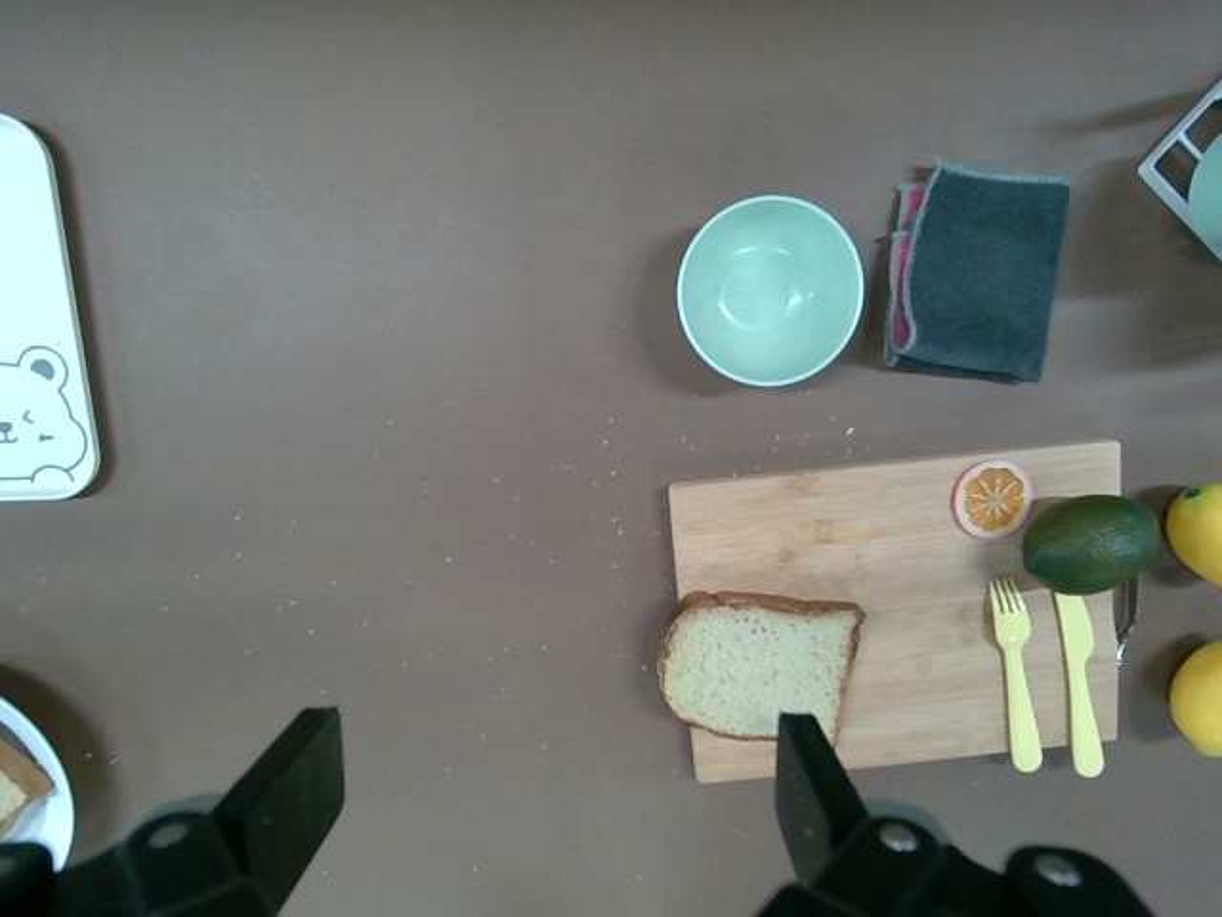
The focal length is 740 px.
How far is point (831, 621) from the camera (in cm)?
53.4
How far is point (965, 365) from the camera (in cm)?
50.3
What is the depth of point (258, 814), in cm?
11.4
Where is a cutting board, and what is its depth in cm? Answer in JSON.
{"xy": [867, 535], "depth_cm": 54.2}
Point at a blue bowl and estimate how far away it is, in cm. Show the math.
Location: (770, 276)
Endpoints: (703, 358), (837, 224)
Size in pixels = sqrt((837 - 703)^2 + (358 - 224)^2) = 190 px
Actual size ≈ 11.9 cm
Distance = focal length * actual size / size in pixels = 740 * 11.9 / 190 = 46.3 cm
